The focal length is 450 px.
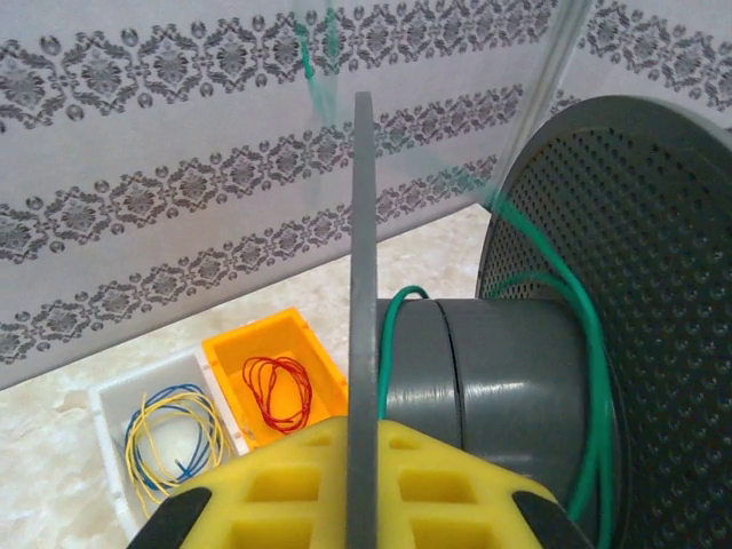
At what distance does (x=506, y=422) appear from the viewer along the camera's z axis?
11.3 cm

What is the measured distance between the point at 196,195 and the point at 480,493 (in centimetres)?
51.6

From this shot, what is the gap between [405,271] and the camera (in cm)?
74.0

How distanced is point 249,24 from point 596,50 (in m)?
0.522

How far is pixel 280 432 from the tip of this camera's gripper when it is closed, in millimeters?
464

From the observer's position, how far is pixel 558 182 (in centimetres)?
14.2

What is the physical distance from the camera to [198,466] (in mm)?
484

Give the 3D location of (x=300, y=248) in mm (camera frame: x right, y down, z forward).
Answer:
(-88, -45, 686)

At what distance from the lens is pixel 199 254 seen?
581 mm

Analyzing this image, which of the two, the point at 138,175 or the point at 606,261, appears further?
the point at 138,175

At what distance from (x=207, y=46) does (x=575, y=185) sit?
0.403 metres

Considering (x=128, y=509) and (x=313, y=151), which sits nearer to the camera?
(x=128, y=509)

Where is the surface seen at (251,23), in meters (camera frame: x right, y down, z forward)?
(-0.103, -0.246, 0.430)

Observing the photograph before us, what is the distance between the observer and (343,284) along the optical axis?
70.7 centimetres

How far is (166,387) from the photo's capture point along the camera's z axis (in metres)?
0.508

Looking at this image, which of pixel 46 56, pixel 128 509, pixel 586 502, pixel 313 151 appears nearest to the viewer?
pixel 586 502

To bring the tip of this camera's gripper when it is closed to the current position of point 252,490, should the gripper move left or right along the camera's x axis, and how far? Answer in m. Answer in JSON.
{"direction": "left", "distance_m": 0.017}

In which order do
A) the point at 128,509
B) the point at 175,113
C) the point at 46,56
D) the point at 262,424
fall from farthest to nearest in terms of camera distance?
the point at 262,424
the point at 175,113
the point at 128,509
the point at 46,56

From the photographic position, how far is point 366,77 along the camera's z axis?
55.1 cm

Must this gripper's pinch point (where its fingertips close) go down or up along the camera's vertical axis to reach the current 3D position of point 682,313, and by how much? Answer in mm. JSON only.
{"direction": "up", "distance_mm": 27}

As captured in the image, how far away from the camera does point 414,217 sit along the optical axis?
0.809m

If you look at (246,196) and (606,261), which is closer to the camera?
(606,261)

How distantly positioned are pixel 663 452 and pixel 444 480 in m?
0.060

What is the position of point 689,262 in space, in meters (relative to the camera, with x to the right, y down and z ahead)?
(0.070, -0.003, 0.094)

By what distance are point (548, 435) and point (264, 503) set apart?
79 millimetres

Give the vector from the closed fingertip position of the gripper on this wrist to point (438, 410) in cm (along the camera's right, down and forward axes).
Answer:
(1.9, -0.1, 1.8)

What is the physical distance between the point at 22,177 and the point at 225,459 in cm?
33.7
